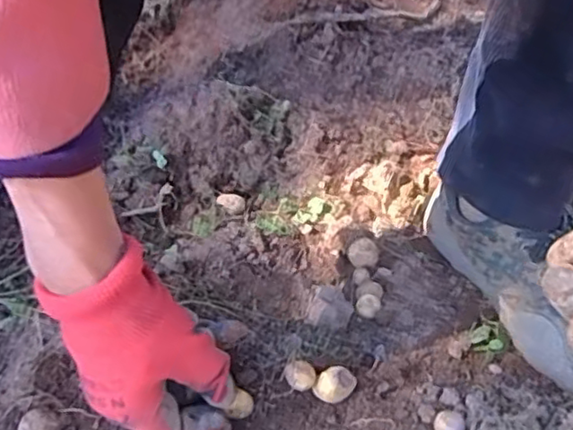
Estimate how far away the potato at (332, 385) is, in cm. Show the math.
Edge pixels: (347, 368), (322, 402)
Actual span ~ 2.7 cm
Span in pixels = sqrt((347 - 322)**2 + (402 - 368)**2) = 42 px
Focal length ~ 620 px
Distance = focal length * actual span / span in pixels = 620 * 2.7 / 42 = 39.9 cm
